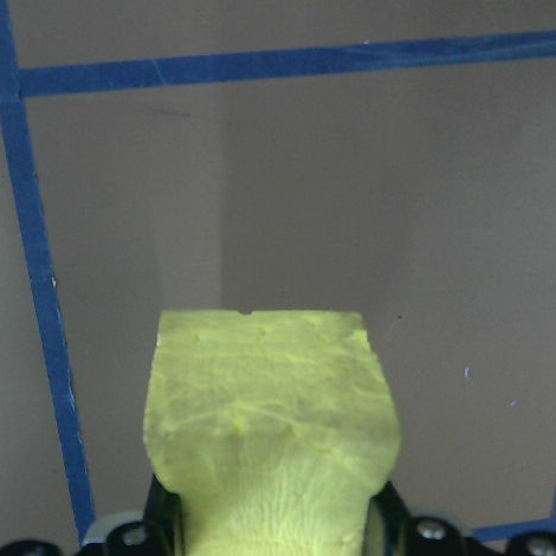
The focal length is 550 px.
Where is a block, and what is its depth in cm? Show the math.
Pixel: (269, 426)
Edges: (143, 438), (401, 438)
Apparent size = 401 - 143 = 258 px
Real size ≈ 5.9 cm
Distance from the camera = focal length * real size / apparent size = 550 * 5.9 / 258 = 12.6 cm
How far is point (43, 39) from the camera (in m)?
0.197
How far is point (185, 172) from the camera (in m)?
0.216
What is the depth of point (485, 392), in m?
0.261
